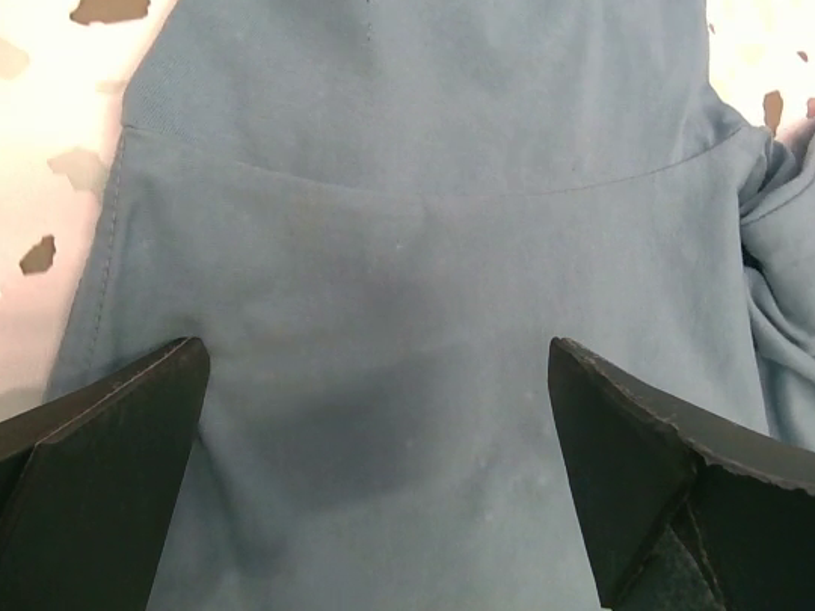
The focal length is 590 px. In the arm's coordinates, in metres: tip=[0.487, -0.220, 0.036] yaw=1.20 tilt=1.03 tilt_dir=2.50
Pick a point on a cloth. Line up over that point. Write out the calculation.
Cloth: pixel (432, 142)
Where the gripper would land: (349, 349)
Gap right in the image ~ 0.027 m
Gap up in the image ~ 0.064 m
Image right, in the arm's axes = (cos(yaw), sin(yaw)) = (cos(1.20), sin(1.20)) = (0.362, 0.932)
Image up, in the arm's axes = (-sin(yaw), cos(yaw)) = (-0.932, 0.362)
Move = gap right * image right + gap up * image up = 0.027 * (0.362, 0.932) + 0.064 * (-0.932, 0.362) = (-0.050, 0.048) m
New position = tip + move = (0.487, -0.220) + (-0.050, 0.048) = (0.437, -0.172) m
Distance to move = sqrt((-0.050)**2 + 0.048**2) = 0.069 m
Lined up before the move (within 0.02 m)? 0.069 >= 0.02, so no
